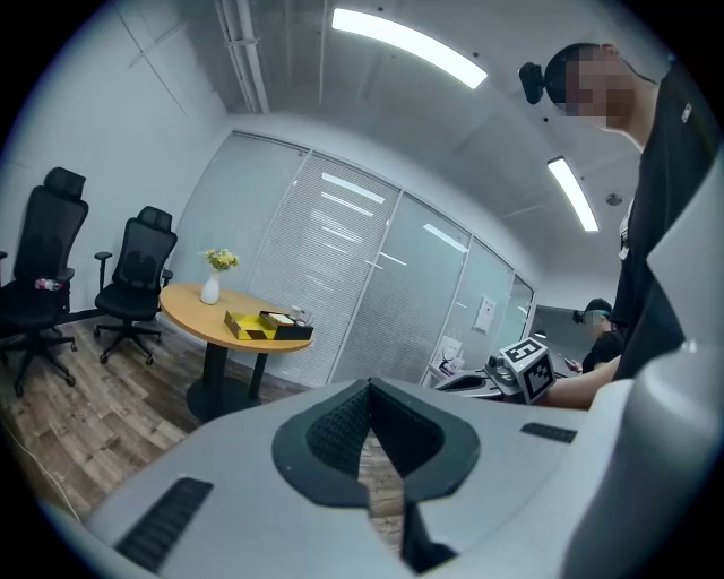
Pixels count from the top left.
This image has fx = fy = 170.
### Give me the depth of the surface at (493, 195). Answer in a sentence.
It's about 2.08 meters away.

### Verify: the surface at (282, 274) has smaller depth from the camera than the surface at (403, 413). True or false?
False.

### Of the surface at (358, 242) and the surface at (405, 408), which sits deeper in the scene? Answer in a sentence.
The surface at (358, 242) is the more distant one.

